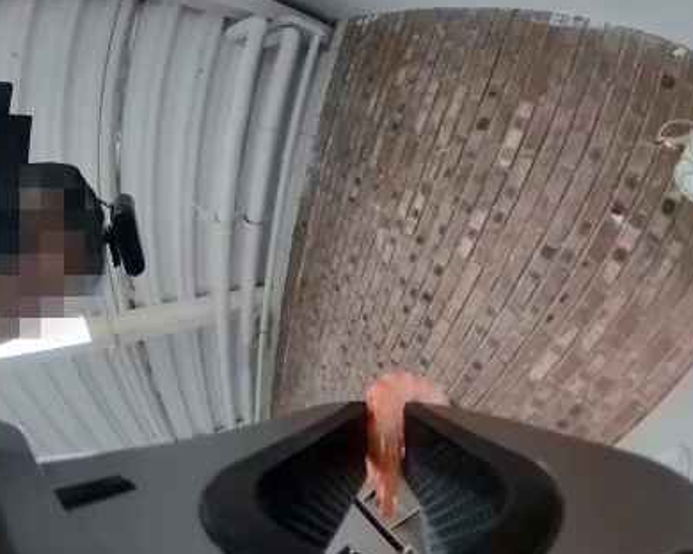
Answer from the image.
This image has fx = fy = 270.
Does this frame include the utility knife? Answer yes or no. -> no
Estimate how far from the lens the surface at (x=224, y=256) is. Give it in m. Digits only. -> 1.475
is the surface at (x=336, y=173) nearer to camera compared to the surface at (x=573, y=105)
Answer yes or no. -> no
